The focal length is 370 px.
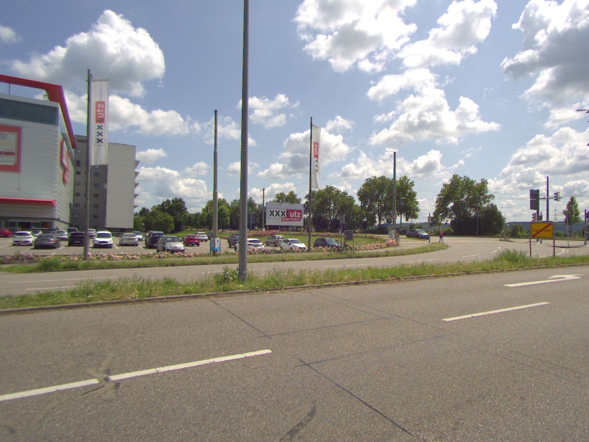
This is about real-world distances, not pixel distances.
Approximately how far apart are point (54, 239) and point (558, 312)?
41491mm

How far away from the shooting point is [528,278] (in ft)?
32.4

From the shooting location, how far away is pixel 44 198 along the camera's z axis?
220ft

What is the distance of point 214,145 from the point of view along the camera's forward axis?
85.4ft

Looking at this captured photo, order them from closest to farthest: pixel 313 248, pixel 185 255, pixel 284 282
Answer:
1. pixel 284 282
2. pixel 185 255
3. pixel 313 248

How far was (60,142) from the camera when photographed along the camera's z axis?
78.2m

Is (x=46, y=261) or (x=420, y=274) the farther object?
(x=46, y=261)

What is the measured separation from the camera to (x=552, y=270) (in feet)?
38.1

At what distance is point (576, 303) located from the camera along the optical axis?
6.70 metres

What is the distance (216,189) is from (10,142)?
211 ft

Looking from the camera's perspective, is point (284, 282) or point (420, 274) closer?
point (284, 282)

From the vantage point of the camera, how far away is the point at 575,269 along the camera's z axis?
11.9 metres

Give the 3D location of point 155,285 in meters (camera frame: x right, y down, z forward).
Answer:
(-2.72, 1.21, 7.34)

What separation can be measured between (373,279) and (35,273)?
12.6 m

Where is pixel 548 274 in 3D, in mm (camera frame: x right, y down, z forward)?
(7436, 1512, 10503)

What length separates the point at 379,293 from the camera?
7605mm

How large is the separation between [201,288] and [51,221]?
78053 millimetres

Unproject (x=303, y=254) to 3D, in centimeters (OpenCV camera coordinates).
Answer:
(59, 208, 2410)

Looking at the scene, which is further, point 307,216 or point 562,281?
point 307,216

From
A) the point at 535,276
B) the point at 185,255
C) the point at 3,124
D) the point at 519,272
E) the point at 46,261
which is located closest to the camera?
the point at 535,276

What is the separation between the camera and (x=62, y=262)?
58.8 feet

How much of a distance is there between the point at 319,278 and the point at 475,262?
6244 mm

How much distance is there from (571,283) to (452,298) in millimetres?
4356
